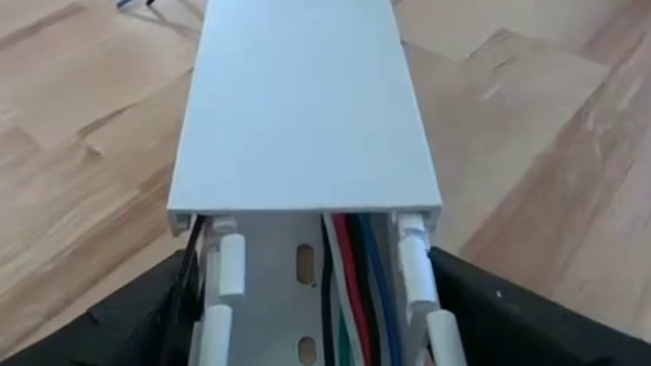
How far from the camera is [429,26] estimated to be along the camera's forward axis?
218mm

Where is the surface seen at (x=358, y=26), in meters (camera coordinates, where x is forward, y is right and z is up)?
(0.123, 0.008, 0.039)

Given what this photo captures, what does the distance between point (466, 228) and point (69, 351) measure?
12.0 centimetres

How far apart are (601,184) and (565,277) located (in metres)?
0.04

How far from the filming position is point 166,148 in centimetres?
17.0

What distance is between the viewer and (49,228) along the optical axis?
14.7 centimetres

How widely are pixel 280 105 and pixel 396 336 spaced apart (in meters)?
0.06

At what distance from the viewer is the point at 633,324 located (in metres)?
0.14

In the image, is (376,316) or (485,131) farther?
(485,131)

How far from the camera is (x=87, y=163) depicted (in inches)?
6.47

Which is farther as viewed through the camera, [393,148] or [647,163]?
[647,163]

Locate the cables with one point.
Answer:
[355, 310]

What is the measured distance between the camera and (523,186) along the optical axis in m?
0.16

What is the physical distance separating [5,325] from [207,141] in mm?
86

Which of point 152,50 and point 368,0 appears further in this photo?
point 152,50

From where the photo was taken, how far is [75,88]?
0.19 meters

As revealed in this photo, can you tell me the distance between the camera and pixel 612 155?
173 millimetres

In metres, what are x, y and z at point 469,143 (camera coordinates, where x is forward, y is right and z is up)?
(0.175, 0.048, 0.013)
